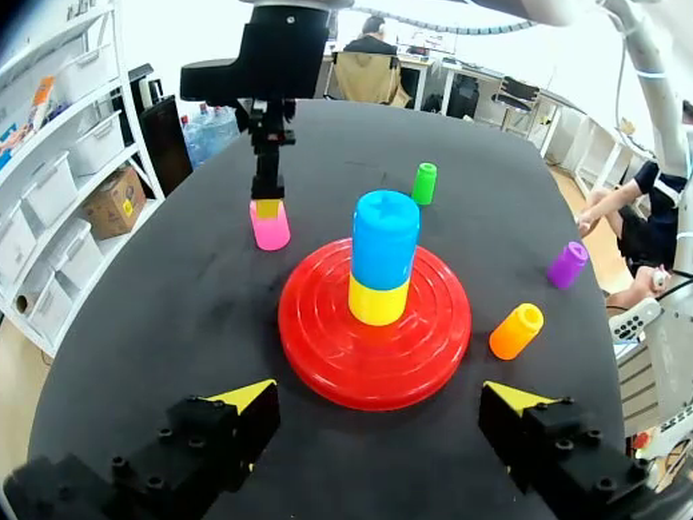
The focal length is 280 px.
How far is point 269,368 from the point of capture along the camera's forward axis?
0.220 metres

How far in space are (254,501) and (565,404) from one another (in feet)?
0.689

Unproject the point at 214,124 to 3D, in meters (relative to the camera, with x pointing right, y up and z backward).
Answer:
(-0.954, 0.961, -1.675)

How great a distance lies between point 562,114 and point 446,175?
2852mm

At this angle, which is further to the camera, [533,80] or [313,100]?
[533,80]

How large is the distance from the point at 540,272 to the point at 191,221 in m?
0.472

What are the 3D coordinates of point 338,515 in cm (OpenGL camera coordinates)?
(-1.2, -17.8, -13.8)

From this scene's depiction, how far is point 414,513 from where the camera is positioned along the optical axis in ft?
0.443

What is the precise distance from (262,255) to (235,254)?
3.4cm

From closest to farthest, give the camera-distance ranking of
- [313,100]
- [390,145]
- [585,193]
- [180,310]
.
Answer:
1. [180,310]
2. [390,145]
3. [313,100]
4. [585,193]

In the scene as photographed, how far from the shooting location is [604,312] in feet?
0.805

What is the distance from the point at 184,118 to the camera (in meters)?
1.656

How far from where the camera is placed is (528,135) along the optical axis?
230.0 centimetres

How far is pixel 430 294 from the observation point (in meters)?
0.242

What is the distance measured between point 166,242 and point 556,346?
488 mm

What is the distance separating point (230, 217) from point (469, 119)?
2.605 meters

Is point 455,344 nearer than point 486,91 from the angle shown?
Yes

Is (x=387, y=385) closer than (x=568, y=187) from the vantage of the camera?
Yes

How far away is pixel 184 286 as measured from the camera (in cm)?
27.8

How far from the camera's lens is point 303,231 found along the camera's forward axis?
33.4 cm

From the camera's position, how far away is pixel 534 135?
2245mm

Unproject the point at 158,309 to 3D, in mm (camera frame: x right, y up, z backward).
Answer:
(-210, -49, -257)

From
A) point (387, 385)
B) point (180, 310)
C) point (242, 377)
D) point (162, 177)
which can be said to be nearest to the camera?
point (387, 385)
